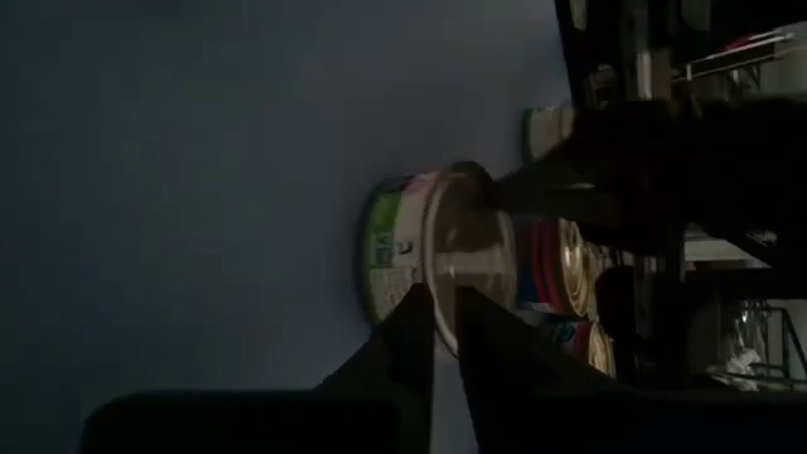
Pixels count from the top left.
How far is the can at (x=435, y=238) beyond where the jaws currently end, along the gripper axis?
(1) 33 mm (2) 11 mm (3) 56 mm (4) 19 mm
3
